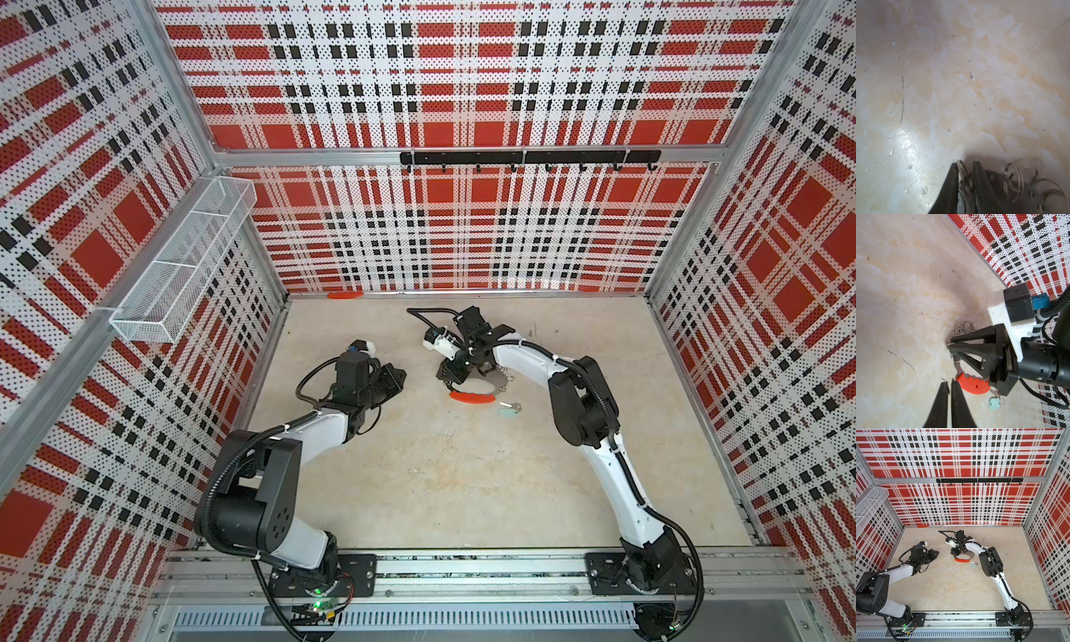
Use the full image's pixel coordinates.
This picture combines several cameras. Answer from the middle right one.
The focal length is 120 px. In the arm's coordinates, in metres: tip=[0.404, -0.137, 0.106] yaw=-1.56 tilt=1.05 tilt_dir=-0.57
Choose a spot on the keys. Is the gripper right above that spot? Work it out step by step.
Keys: pixel (994, 402)
Where the gripper would land: (897, 380)
Offset right in the image ≈ 0.253 m
Offset up in the image ≈ -0.066 m
Image right, in the arm's axes = (cos(yaw), sin(yaw)) = (cos(-1.56), sin(-1.56)) = (0.011, -1.000)
Image up, in the arm's axes = (-sin(yaw), cos(yaw)) = (1.000, 0.011)
Move = offset right * image right + offset up * image up = 0.253 * (0.011, -1.000) + (-0.066) * (1.000, 0.011) = (-0.063, -0.254) m
Target = tip + move = (0.404, -0.137) + (-0.063, -0.254) = (0.341, -0.391) m
Distance to move = sqrt((-0.063)^2 + (-0.254)^2) = 0.262 m
Lined up (within 0.02 m)? 0.262 >= 0.02, so no
